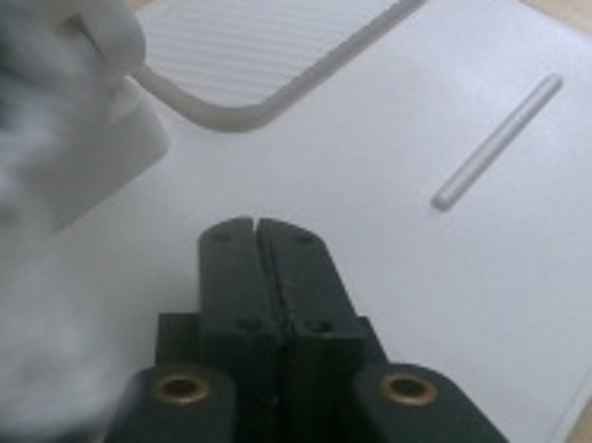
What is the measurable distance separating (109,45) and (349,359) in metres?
0.067

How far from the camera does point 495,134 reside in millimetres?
153

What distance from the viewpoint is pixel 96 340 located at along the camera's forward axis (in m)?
0.107

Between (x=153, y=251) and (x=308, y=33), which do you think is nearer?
(x=153, y=251)

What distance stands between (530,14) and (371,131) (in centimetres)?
6.4

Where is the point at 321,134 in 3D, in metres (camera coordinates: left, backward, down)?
(-0.005, -0.145, -0.018)

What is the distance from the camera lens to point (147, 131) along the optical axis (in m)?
0.128

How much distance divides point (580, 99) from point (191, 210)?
0.311 ft

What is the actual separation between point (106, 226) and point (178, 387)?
0.192ft

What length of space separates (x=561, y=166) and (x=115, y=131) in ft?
0.301

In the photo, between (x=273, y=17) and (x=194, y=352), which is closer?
(x=194, y=352)

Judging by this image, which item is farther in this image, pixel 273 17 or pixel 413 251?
pixel 273 17

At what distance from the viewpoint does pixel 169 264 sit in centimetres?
11.9

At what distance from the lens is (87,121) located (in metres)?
0.114

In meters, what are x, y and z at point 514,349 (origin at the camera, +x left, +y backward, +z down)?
(-0.036, -0.122, 0.022)

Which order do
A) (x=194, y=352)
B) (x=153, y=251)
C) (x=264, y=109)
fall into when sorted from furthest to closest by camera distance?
(x=264, y=109) > (x=153, y=251) > (x=194, y=352)

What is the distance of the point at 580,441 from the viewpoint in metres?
0.129

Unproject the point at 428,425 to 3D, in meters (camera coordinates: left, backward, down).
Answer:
(-0.012, -0.066, 0.019)

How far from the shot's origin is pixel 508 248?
0.135 metres

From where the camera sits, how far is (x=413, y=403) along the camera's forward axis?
6.9 centimetres

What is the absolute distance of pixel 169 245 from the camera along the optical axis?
121mm

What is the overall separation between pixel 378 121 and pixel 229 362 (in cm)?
8.6

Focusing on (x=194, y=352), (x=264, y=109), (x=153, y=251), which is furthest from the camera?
(x=264, y=109)
